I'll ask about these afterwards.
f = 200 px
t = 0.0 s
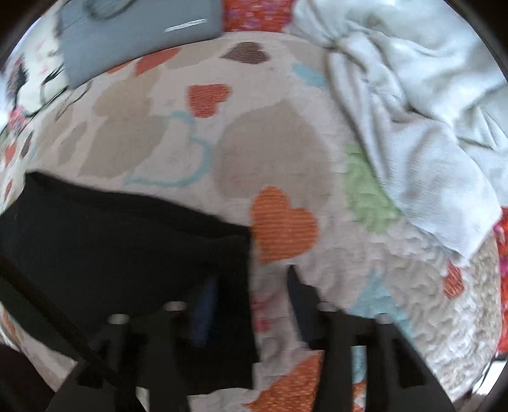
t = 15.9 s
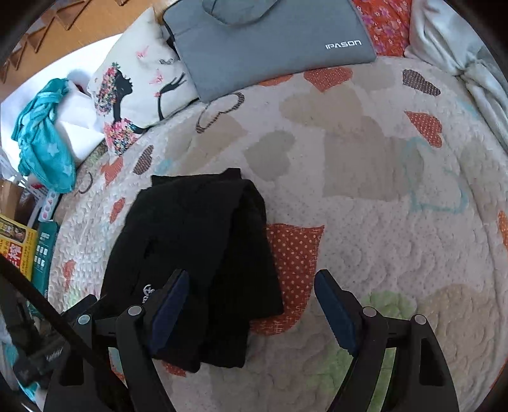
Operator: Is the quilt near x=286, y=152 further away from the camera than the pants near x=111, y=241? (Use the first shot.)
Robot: yes
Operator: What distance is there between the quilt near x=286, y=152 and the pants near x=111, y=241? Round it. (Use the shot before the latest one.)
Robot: 17 cm
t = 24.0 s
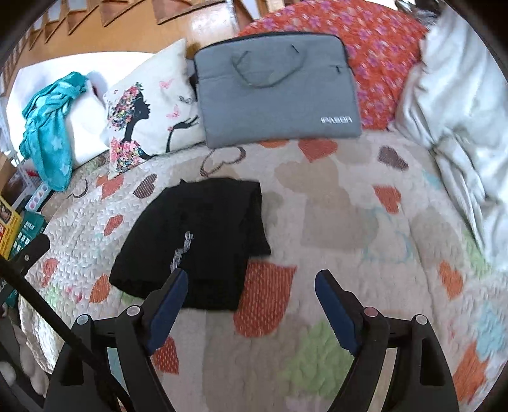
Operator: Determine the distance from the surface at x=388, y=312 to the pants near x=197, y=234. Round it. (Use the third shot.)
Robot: 24 cm
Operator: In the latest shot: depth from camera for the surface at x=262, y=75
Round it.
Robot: 36 cm
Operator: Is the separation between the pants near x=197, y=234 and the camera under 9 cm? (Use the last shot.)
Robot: no
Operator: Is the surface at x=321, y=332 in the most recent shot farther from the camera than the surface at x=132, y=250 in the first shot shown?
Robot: yes
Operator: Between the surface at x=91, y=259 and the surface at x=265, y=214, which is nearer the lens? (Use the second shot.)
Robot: the surface at x=265, y=214
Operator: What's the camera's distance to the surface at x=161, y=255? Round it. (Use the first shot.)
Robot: 13 cm
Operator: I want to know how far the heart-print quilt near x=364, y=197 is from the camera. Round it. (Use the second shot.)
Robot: 15 cm
